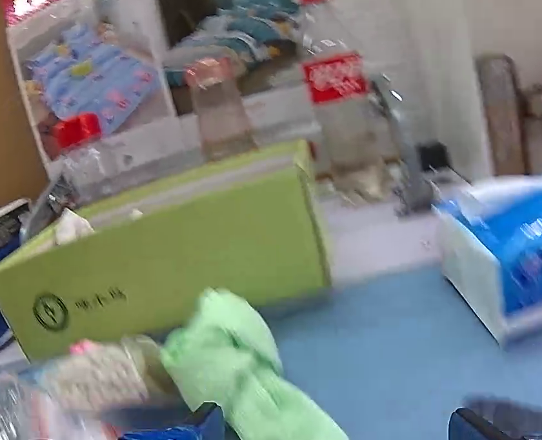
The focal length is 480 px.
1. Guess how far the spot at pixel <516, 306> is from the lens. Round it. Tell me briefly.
Somewhere near 23cm.
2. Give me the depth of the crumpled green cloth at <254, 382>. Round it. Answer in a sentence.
The crumpled green cloth at <254, 382> sits about 24cm away.
